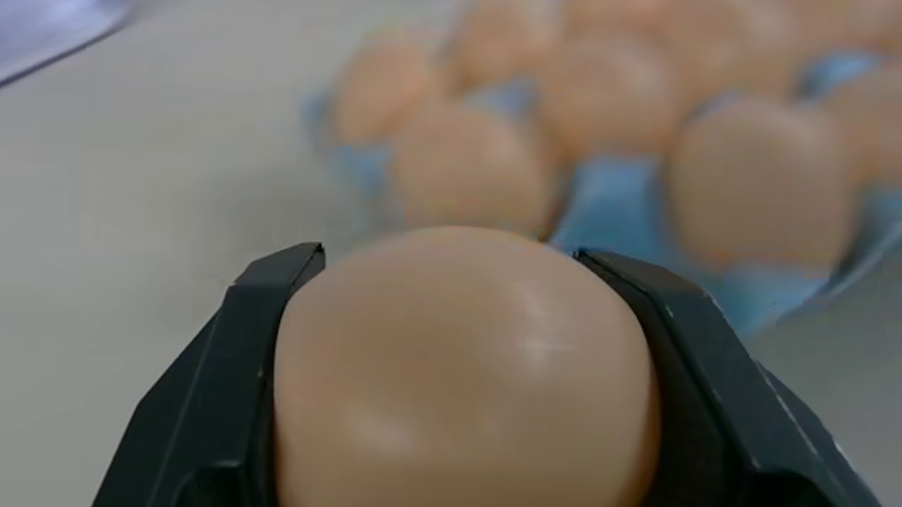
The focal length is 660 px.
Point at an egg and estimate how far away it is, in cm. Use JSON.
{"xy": [468, 395], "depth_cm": 6.2}
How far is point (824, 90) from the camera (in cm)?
17.0
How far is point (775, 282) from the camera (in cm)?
14.0
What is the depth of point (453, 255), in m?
0.073
